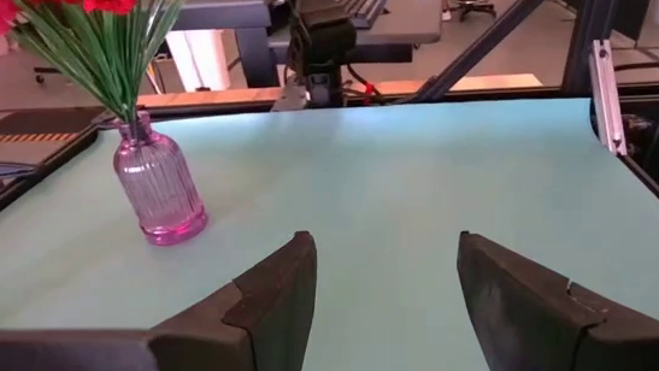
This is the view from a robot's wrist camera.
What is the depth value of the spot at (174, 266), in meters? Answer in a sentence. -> The spot at (174, 266) appears at a camera distance of 0.381 meters.
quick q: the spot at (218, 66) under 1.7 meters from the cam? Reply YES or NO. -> NO
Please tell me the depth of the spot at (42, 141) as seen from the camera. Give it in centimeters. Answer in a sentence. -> Looking through the camera, the spot at (42, 141) is about 295.3 centimeters away.
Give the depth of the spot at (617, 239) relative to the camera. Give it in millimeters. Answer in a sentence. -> Relative to the camera, the spot at (617, 239) sits at a depth of 338 millimeters.
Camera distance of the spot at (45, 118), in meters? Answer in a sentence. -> The range from the camera to the spot at (45, 118) is 3.318 meters.
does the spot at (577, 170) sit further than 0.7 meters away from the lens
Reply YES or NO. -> NO
